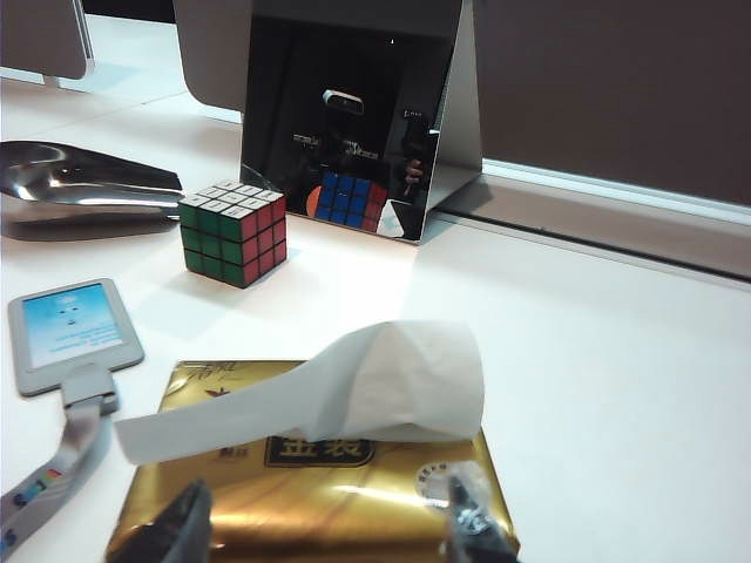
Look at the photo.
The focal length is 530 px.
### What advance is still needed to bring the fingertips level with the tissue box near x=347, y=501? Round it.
That'd be 2 in.

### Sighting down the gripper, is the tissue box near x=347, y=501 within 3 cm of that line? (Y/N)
N

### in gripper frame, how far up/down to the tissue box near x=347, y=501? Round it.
Move the gripper 3 in down.

